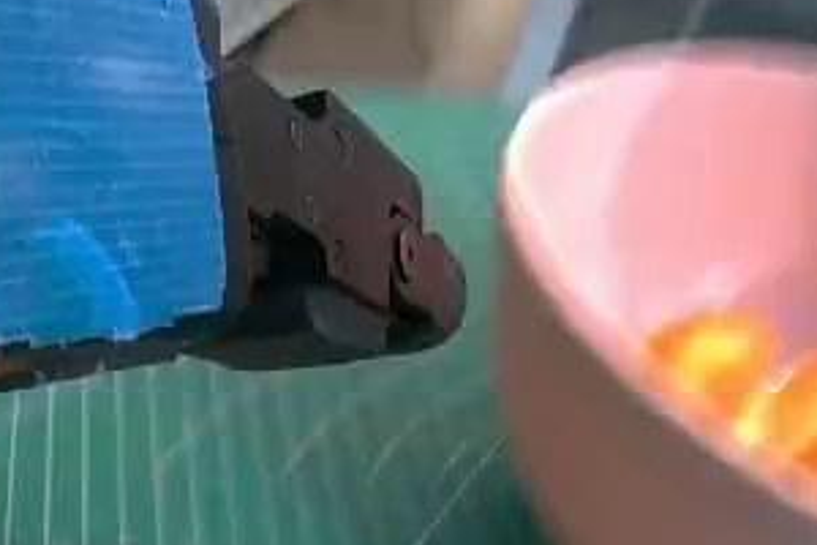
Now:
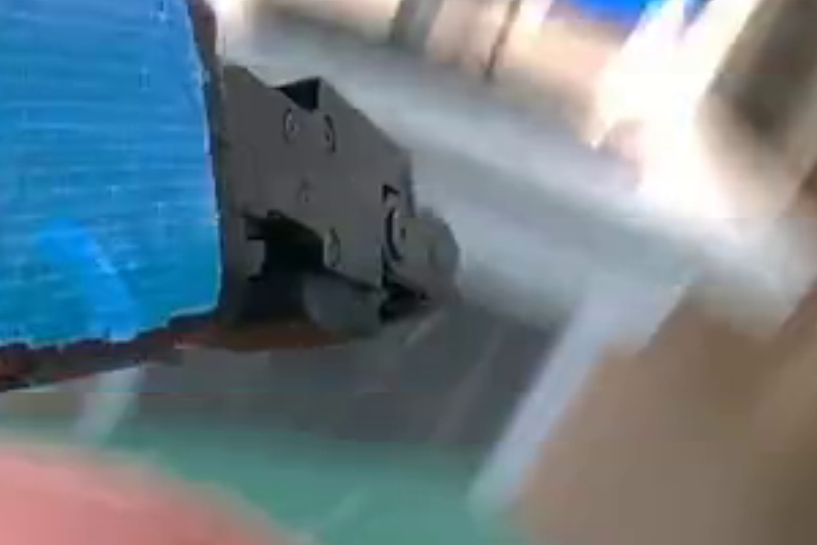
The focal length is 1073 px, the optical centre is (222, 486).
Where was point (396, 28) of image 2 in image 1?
out of view
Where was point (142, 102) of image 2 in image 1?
moved
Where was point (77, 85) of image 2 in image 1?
moved
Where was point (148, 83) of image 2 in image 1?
moved
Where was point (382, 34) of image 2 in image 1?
out of view
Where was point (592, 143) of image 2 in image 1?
out of view
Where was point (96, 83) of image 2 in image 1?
moved
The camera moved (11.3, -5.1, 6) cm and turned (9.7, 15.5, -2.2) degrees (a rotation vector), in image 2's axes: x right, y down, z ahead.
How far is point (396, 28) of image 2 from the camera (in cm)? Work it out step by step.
Match in image 1: out of view, so can't triangulate
Depth ≈ 103.8 cm
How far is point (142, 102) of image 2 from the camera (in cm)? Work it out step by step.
Match in image 1: it moved, so can't triangulate
Depth ≈ 7.7 cm
